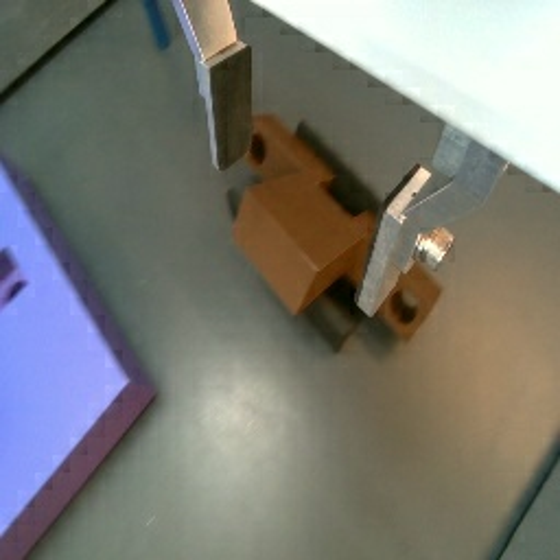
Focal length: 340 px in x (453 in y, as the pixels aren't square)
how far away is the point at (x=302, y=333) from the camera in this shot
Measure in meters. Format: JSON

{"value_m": 0.282}

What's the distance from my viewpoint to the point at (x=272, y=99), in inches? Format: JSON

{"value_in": 13.6}

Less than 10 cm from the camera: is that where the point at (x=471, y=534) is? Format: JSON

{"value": false}

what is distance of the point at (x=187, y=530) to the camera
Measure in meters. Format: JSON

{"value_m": 0.250}

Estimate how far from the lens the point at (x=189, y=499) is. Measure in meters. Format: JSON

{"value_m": 0.255}

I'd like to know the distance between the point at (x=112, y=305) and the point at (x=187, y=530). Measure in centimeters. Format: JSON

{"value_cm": 15.3}

